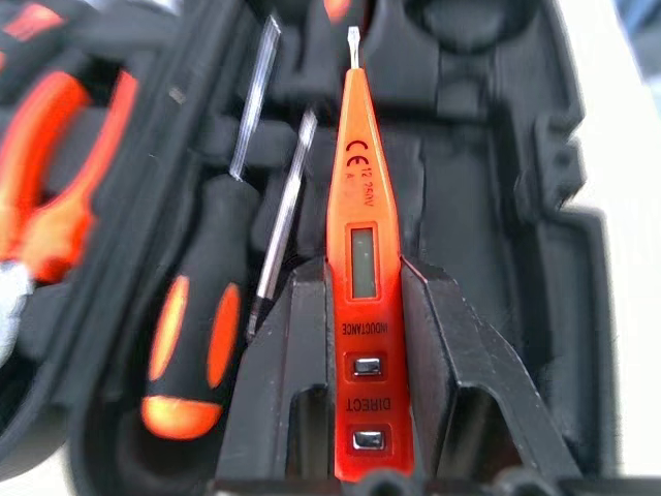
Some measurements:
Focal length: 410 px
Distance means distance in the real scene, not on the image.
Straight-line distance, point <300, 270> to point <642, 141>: 7 in.
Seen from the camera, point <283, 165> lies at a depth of 6 in.
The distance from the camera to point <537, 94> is 6 in.
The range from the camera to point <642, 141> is 7 in.
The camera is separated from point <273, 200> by 6 in.
